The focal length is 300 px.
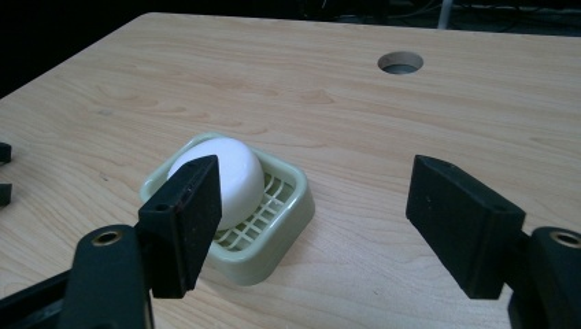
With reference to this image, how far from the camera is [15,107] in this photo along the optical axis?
437 millimetres

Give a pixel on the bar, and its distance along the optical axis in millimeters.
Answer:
(235, 180), 195 millimeters

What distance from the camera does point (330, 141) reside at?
0.904ft

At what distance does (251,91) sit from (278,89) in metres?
0.034

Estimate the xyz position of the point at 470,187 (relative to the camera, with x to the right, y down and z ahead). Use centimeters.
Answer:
(4.7, 0.6, 7.7)

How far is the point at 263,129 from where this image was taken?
304mm

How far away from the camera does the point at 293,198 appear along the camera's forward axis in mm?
200

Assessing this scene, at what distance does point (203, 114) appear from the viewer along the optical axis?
34.0 cm

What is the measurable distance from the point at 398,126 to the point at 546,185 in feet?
0.379

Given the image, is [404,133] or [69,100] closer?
[404,133]

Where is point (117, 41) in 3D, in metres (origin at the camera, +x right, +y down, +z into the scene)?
(-0.312, -0.221, 0.534)

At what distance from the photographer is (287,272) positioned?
0.201 metres

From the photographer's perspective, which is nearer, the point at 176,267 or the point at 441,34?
the point at 176,267

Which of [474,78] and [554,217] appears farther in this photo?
[474,78]

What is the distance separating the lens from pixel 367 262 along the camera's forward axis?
0.196 m

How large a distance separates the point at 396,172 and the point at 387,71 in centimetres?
16.9

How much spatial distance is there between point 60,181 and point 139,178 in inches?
3.73

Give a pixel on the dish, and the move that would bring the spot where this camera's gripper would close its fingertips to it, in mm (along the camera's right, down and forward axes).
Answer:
(274, 233), offset (-18, 37, 76)

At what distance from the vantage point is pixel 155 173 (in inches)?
9.48
